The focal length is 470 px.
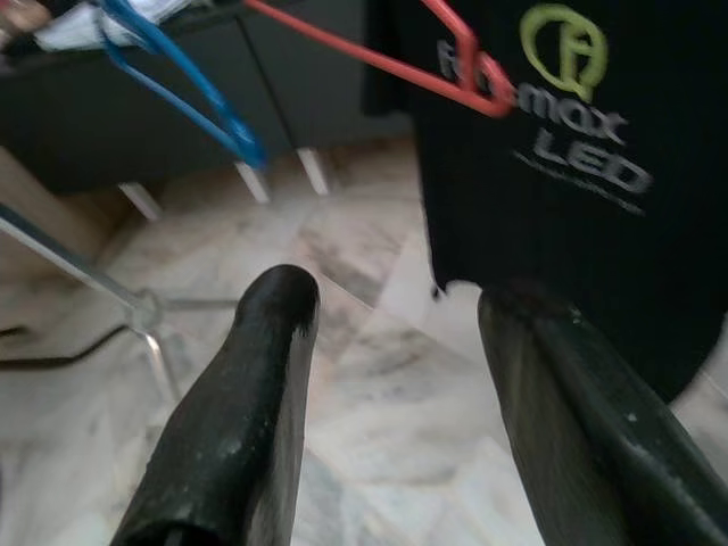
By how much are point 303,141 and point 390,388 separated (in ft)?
1.894

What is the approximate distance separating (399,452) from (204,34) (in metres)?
0.859

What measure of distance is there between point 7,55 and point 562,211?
4.099ft

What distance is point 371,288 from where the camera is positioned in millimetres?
1031

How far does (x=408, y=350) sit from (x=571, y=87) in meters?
0.638

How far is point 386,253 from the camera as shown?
1.080 meters

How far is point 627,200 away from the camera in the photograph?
39.5 centimetres

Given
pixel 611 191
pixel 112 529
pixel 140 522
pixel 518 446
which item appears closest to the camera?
pixel 140 522

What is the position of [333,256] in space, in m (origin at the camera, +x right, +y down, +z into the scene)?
(-0.089, -0.027, 1.118)

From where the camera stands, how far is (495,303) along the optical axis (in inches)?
3.77

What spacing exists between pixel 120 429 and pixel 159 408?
0.093 meters

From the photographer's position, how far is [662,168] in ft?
1.142

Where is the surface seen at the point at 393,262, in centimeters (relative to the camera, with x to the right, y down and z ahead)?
(5.2, -1.2, 105.9)

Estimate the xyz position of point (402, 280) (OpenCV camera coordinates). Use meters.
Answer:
(0.070, 0.029, 1.023)

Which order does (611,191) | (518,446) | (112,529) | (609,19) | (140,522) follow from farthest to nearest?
1. (112,529)
2. (611,191)
3. (609,19)
4. (518,446)
5. (140,522)

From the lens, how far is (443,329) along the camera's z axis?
0.929 meters

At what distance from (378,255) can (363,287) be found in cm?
9.3

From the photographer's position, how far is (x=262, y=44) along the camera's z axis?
88.9 cm

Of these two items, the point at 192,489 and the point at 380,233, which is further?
the point at 380,233

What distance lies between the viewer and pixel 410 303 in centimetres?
98.2

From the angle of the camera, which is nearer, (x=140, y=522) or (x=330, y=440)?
(x=140, y=522)

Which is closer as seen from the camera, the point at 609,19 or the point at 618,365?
the point at 618,365

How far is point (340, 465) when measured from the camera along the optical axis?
813 millimetres
